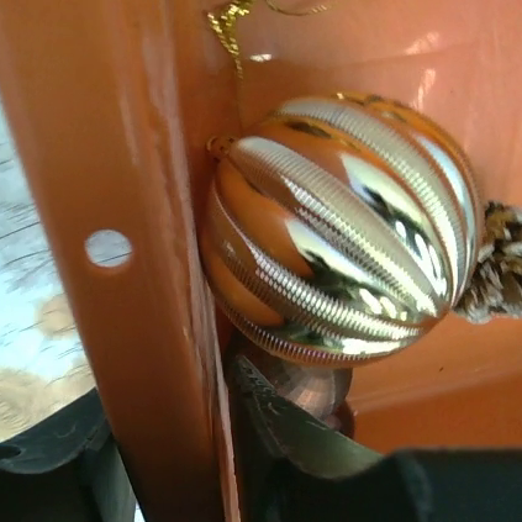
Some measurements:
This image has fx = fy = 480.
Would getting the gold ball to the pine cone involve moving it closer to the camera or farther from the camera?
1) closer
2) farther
2) farther
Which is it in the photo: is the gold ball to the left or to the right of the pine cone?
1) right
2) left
2) left
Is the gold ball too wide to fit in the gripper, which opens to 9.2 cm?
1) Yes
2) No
2) No
